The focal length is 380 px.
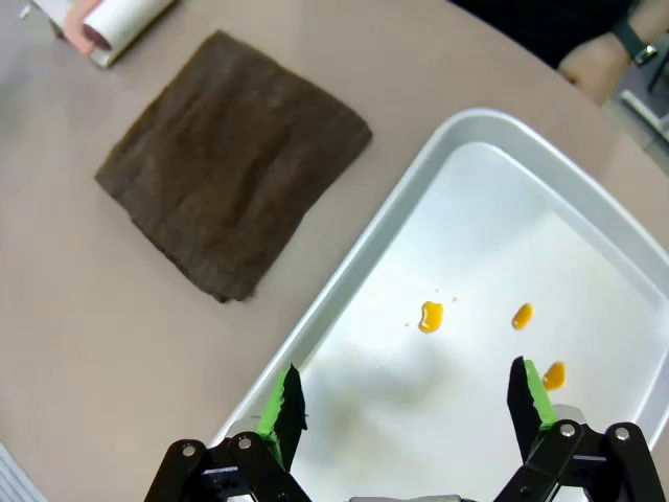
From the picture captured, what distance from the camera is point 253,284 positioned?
243 mm

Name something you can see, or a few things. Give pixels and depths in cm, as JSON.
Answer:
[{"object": "cloth", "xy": [234, 158], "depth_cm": 25.1}, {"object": "metal tray", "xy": [345, 303], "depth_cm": 24.2}]

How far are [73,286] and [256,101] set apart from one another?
0.199 m

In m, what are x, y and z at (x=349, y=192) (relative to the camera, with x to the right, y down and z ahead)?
(0.014, -0.047, 0.256)

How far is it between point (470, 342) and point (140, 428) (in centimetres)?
23.8

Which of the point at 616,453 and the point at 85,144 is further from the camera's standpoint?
the point at 85,144

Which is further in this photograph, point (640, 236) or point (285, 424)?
point (640, 236)

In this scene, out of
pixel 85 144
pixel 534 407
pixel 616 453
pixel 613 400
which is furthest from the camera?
pixel 85 144

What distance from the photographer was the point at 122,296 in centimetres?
24.8

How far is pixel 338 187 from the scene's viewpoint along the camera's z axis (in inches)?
10.12

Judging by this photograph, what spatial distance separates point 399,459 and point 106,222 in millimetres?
272

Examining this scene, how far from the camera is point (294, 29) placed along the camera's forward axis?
282 millimetres

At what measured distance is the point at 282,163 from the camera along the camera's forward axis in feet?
0.820

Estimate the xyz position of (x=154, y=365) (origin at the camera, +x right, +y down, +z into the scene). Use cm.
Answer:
(-12.1, 7.2, 24.0)

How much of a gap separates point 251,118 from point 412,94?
0.402 feet

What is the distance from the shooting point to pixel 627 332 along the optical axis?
0.234 meters

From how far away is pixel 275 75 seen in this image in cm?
26.2

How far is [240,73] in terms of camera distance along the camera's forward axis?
26.2cm
